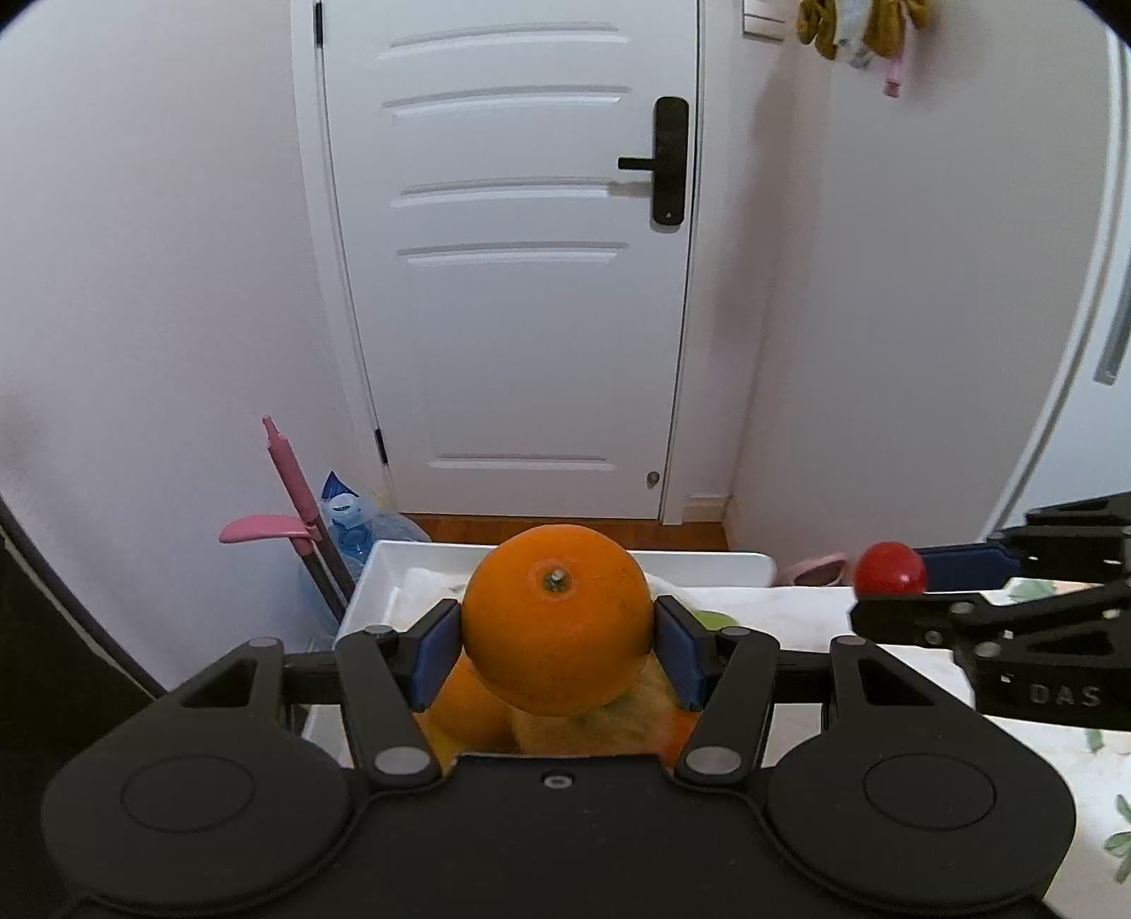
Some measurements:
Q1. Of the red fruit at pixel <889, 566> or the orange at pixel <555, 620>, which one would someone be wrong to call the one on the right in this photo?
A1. The orange.

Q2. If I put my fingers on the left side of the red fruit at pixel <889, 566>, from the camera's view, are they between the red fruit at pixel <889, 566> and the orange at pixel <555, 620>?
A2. Yes.

